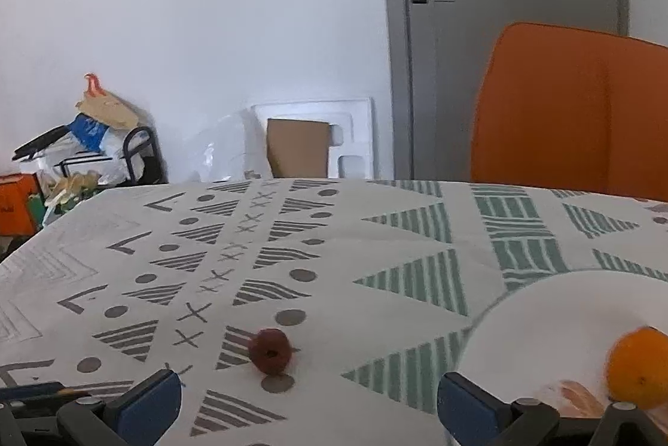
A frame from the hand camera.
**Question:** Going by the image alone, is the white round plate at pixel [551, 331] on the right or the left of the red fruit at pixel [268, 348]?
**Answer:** Right.

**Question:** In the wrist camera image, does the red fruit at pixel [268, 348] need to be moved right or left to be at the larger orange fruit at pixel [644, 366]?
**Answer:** Right.

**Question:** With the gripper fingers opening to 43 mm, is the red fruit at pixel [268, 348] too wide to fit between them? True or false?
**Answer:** False.

